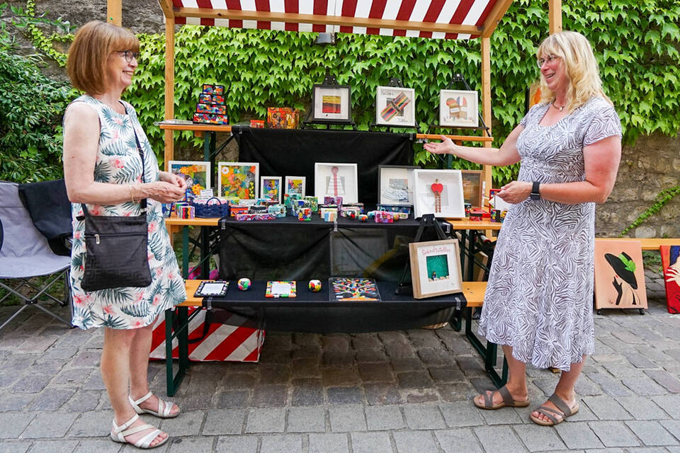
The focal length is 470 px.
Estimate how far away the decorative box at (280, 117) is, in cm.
380.5
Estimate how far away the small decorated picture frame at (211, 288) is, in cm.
287.6
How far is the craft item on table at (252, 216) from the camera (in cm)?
310.4
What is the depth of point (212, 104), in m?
3.553
